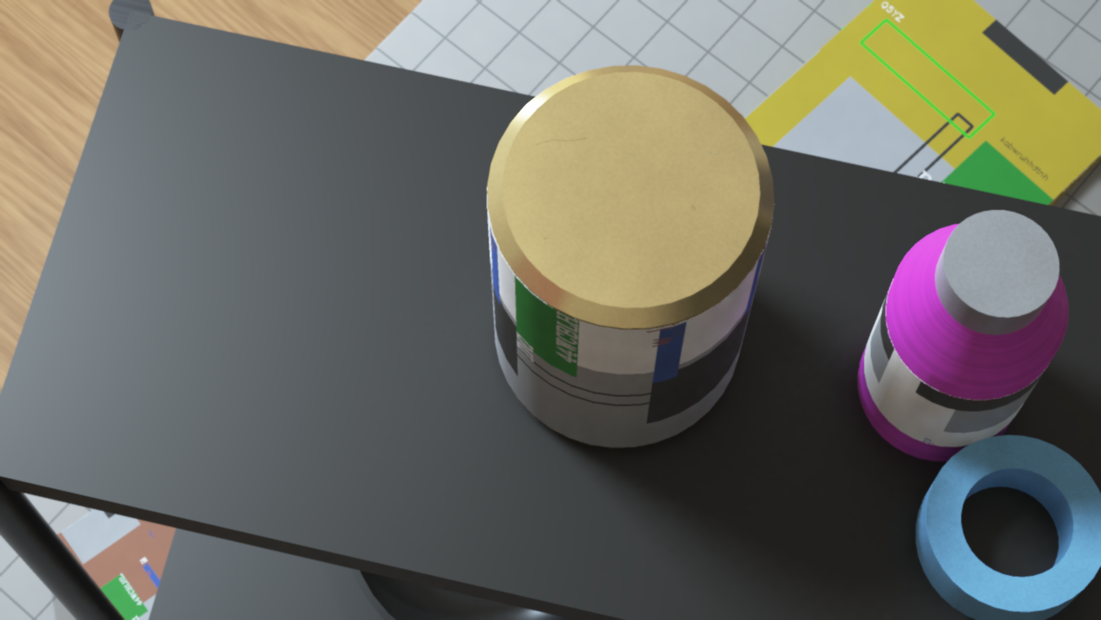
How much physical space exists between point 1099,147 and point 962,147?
8.1 centimetres

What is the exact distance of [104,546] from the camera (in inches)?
46.97

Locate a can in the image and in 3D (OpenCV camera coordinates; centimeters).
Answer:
[625, 252], at (1.9, -1.5, 55.4)

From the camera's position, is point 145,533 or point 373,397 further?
point 145,533

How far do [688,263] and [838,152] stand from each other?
75.2 centimetres

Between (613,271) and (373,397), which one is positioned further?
(373,397)

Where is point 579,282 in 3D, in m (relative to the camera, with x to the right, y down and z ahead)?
(0.007, -0.007, 0.551)

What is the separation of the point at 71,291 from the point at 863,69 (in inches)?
28.92

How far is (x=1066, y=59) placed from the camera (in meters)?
1.33

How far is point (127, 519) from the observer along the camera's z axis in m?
1.20

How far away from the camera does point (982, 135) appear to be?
129.2cm

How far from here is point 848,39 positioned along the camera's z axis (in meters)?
1.31

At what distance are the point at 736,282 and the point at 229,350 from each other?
0.18 meters

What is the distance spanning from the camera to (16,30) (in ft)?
6.60

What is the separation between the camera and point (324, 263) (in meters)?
0.67

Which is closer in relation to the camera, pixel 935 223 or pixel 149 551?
pixel 935 223

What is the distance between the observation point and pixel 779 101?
1.30 metres

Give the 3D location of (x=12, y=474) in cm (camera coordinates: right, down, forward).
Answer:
(-15.9, 4.8, 64.7)
